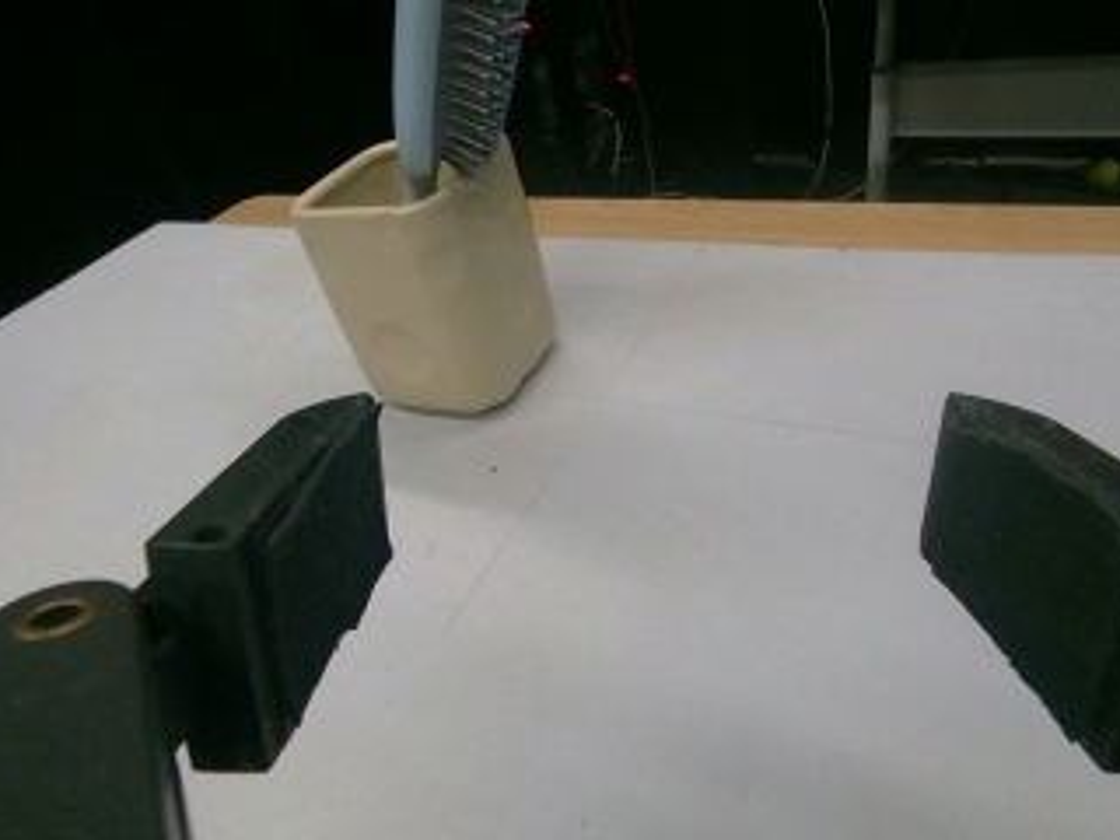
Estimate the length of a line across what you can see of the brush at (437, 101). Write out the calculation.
Physical size ≈ 4.4 cm
Edges: (393, 101), (509, 101)
Size in the image = 509 - 393 = 116 px
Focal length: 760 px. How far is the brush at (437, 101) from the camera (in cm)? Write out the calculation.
Depth = focal length × physical size / size in the image = 760 × 4.4 / 116 = 28.8 cm
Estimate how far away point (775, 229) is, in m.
0.491
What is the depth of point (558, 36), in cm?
193.2
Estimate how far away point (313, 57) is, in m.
1.496
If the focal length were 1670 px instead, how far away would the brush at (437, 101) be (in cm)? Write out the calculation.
Depth = focal length × physical size / size in the image = 1670 × 4.4 / 116 = 63.3 cm
